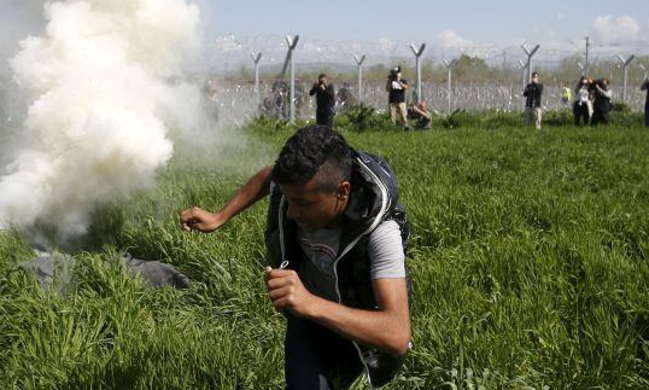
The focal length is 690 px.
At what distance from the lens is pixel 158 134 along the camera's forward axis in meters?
6.67

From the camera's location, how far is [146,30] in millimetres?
7303

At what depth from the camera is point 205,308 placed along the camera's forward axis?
15.0ft

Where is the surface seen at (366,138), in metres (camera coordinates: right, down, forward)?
(0.90, -1.23, 15.01)

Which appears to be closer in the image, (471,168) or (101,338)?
(101,338)

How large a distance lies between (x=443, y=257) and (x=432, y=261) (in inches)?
4.2

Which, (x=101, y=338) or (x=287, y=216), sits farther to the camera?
(x=101, y=338)

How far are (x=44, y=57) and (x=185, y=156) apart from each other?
3.56 meters

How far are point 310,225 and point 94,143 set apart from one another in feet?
15.1

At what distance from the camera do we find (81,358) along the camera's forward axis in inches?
134

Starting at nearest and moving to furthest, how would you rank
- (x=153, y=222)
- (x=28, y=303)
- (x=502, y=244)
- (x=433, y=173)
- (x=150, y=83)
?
(x=28, y=303)
(x=502, y=244)
(x=153, y=222)
(x=150, y=83)
(x=433, y=173)

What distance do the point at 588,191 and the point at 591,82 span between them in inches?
500

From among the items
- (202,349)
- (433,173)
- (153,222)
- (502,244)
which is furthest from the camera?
(433,173)

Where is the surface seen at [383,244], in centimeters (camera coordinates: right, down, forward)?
(20, 17, 233)

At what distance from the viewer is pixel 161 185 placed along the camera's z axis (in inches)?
299

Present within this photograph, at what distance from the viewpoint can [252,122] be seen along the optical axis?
18114 mm

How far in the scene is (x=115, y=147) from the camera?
21.1ft

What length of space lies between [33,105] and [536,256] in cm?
498

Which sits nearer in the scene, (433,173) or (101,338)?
(101,338)

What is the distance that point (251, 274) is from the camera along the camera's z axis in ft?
15.8

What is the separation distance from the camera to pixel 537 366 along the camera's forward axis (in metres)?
3.45

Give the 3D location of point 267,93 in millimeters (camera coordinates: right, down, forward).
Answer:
(-1767, -3119, 21148)

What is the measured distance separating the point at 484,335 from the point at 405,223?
127 centimetres
